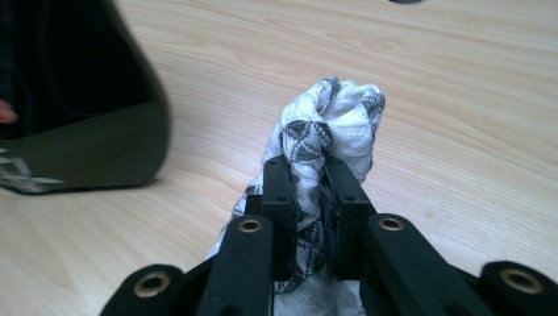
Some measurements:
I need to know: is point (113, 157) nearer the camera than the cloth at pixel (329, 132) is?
nope
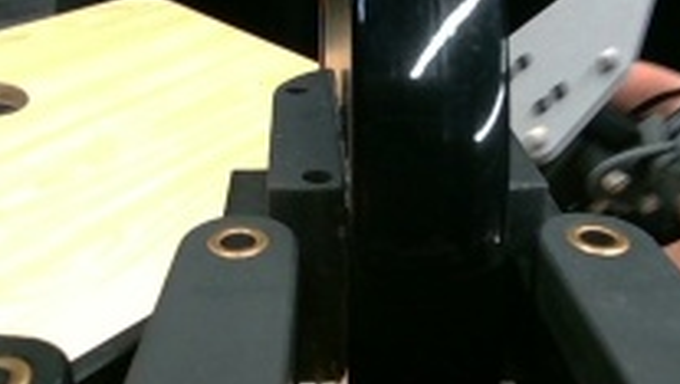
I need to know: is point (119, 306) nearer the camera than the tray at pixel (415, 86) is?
nope
